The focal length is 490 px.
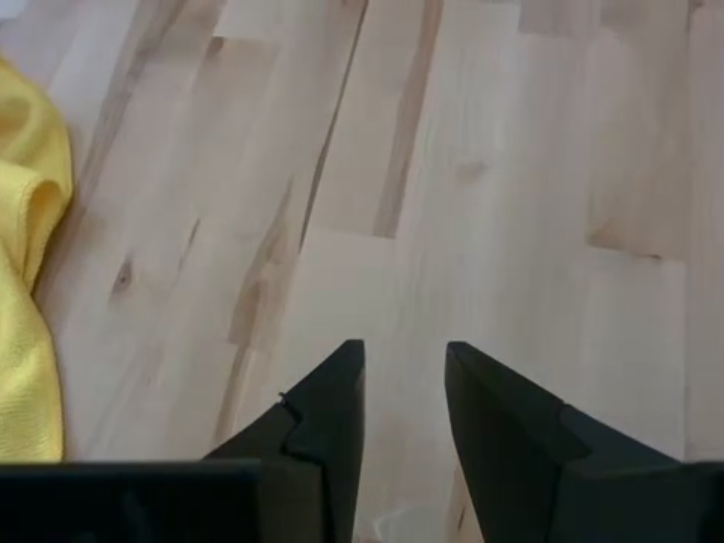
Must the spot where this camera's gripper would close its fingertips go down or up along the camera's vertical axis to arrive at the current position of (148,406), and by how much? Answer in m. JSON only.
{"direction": "down", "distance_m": 0.040}

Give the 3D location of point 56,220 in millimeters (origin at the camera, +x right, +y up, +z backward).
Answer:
(-155, 26, -245)

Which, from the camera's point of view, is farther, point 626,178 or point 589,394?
point 626,178

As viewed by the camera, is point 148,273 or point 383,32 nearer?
point 148,273

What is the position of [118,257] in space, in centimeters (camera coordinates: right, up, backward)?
(-12.2, 0.7, -24.4)

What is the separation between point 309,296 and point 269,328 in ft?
0.077

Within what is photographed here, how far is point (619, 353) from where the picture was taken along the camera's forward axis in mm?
206

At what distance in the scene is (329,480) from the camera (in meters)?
0.061

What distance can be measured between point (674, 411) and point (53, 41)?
388mm

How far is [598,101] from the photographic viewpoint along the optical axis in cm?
25.0

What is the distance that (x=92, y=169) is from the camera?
0.263 metres

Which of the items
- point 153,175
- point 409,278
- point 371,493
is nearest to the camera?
point 371,493

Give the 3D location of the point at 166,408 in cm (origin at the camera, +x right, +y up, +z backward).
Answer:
(-8.7, -6.1, -21.6)

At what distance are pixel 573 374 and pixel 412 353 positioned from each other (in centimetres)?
6.8

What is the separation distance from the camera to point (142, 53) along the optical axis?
28.9cm

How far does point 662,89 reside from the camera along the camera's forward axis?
0.816 feet

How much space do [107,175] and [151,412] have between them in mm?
130

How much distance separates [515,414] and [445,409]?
0.141 meters

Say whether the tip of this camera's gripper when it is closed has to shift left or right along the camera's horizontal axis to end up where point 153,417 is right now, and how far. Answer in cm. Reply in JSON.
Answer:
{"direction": "left", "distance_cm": 10.3}

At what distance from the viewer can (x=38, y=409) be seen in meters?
0.215

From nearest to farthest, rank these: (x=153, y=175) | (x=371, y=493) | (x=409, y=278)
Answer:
1. (x=371, y=493)
2. (x=409, y=278)
3. (x=153, y=175)

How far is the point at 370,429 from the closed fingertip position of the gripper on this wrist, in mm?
107

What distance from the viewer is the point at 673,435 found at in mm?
194

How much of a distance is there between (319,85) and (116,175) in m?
0.119

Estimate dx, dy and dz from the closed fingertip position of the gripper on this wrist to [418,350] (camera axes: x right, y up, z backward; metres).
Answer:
(0.015, -0.015, -0.105)

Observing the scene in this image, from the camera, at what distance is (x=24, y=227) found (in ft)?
0.764

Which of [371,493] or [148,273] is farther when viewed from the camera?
[148,273]
